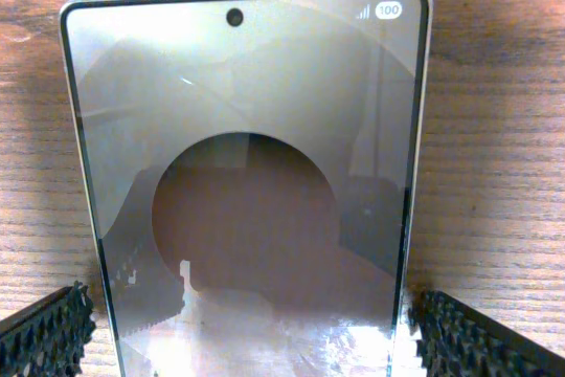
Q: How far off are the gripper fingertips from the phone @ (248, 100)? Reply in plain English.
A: Measured at the fingertips, my distance to the phone @ (248, 100) is 57mm.
